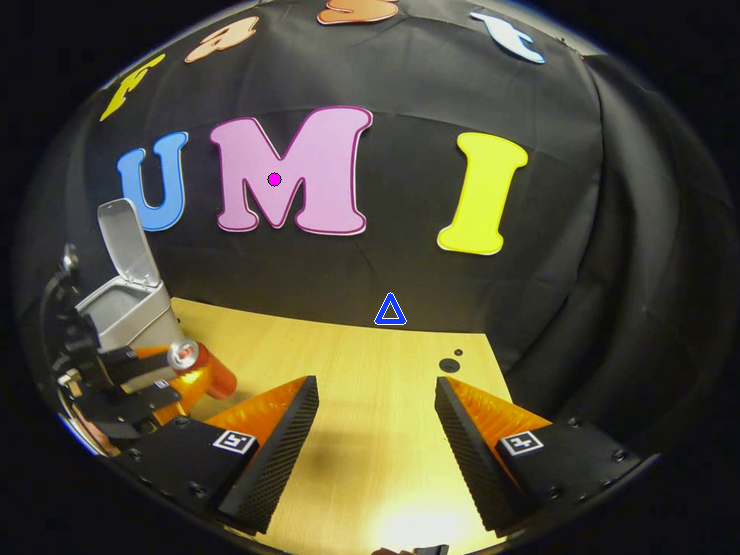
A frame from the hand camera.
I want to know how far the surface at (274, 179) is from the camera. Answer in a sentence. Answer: The surface at (274, 179) is at a depth of 37.7 cm.
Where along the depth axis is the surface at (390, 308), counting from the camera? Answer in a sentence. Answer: Relative to the camera, the surface at (390, 308) sits at a depth of 51.6 cm.
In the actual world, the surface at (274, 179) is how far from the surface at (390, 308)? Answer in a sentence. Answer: The Euclidean distance from the surface at (274, 179) to the surface at (390, 308) measures 36.8 cm.
